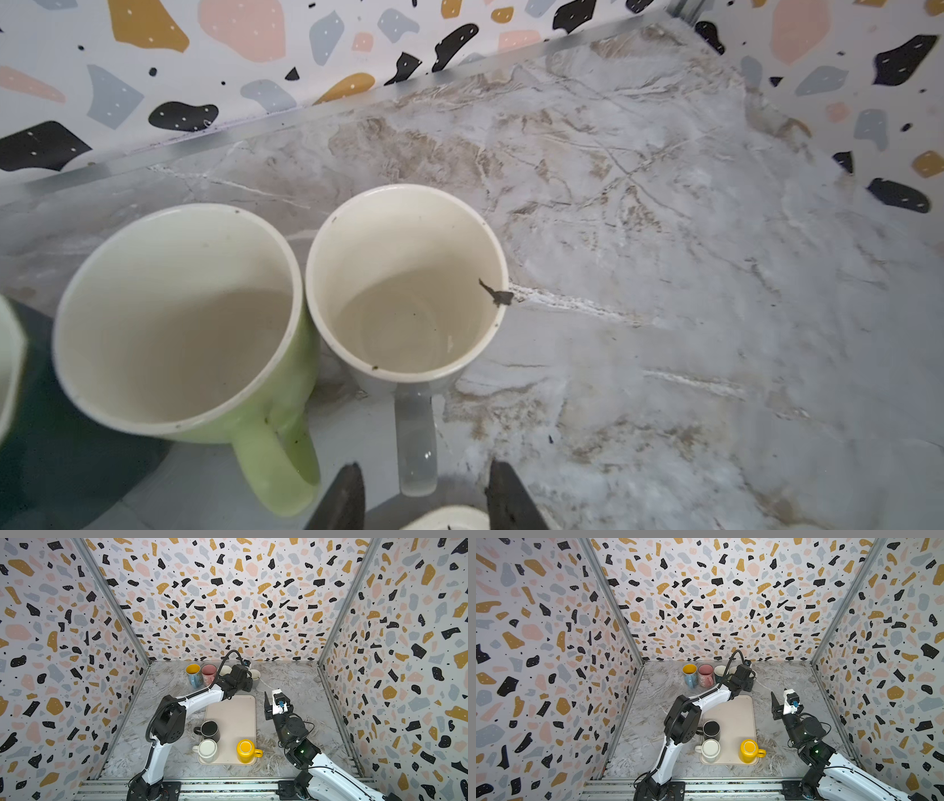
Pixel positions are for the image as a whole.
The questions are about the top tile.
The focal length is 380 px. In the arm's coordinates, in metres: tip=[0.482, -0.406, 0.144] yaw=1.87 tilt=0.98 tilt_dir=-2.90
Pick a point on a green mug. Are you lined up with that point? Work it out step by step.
Green mug: at (174, 313)
Going straight down, the gripper lands at: (414, 494)
Error right in the image ≈ -0.107 m
Error up in the image ≈ 0.067 m
Image right, in the arm's axes = (cos(yaw), sin(yaw)) = (cos(1.87), sin(1.87)) = (-0.295, 0.956)
Image up, in the arm's axes = (-sin(yaw), cos(yaw)) = (-0.956, -0.295)
Move = error right × image right + error up × image up = -0.107 × (-0.295, 0.956) + 0.067 × (-0.956, -0.295) = (-0.032, -0.122) m
Target = tip + move = (0.482, -0.406) + (-0.032, -0.122) = (0.450, -0.528) m
Length of the move = √((-0.032)² + (-0.122)²) = 0.126 m
Lined up (within 0.02 m)? 0.126 ≥ 0.02, so no
